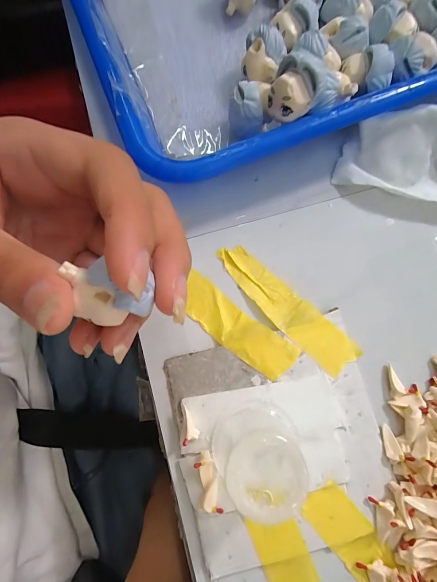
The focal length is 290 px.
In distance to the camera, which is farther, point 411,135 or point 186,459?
point 411,135

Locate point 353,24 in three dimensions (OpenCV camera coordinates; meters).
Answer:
(0.069, -0.137, 0.149)

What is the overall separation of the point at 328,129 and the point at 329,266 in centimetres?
6.8

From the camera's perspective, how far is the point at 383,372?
0.142m

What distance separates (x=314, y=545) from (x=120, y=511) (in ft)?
0.647

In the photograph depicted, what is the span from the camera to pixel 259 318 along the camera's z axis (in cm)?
14.6

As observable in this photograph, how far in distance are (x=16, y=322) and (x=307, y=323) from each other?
0.809 ft

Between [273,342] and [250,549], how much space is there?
88mm

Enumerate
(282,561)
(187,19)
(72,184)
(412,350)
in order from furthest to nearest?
(187,19)
(412,350)
(282,561)
(72,184)

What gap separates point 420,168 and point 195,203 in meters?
0.127

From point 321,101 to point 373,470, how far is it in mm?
177

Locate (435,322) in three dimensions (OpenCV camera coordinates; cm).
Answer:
(11.1, 1.6, 14.8)

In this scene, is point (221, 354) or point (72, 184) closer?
point (72, 184)

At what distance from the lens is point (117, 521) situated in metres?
0.247

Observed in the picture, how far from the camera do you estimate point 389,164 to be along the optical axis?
0.525ft

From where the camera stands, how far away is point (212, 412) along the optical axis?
13.3 centimetres

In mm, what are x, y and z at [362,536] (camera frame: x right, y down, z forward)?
(62, 105, 125)

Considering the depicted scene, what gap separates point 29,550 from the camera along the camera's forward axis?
21.0 centimetres

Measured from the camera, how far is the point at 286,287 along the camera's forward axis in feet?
0.491

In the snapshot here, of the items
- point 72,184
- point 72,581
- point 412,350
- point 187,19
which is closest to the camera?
point 72,184

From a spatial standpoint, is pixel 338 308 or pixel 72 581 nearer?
pixel 338 308

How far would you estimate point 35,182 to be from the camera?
0.099 meters

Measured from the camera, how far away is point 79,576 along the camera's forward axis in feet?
0.731
